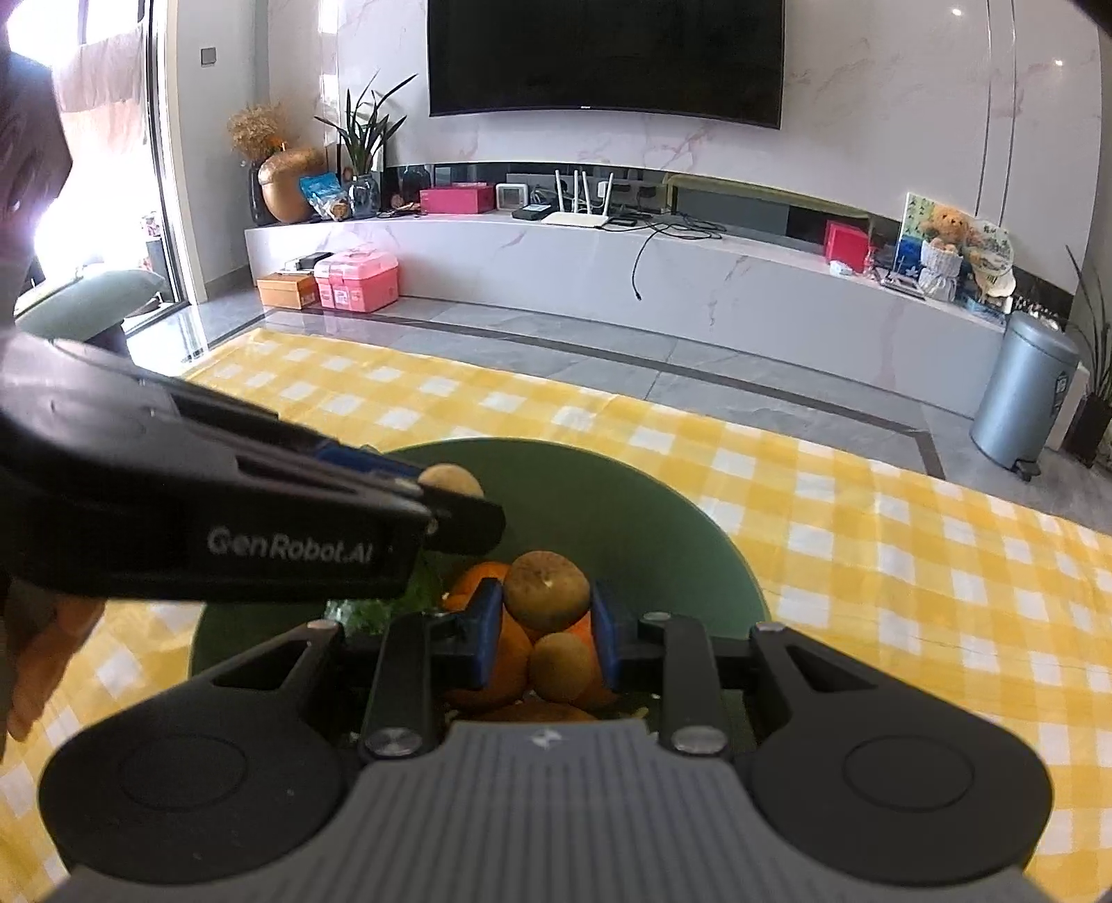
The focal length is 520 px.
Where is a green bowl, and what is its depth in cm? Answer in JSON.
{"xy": [654, 553], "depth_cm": 21.0}
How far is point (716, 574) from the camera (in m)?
0.182
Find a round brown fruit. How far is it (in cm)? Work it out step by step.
Pixel: (546, 587)
Opposite edges: (514, 561), (575, 622)
Span in pixels = √((575 − 514)² + (622 − 561)²) = 86 px
True span ≈ 2.3 cm
Distance = focal length × true span / span in pixels = 520 × 2.3 / 86 = 13.9 cm
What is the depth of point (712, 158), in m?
1.357
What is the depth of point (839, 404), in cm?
122.3
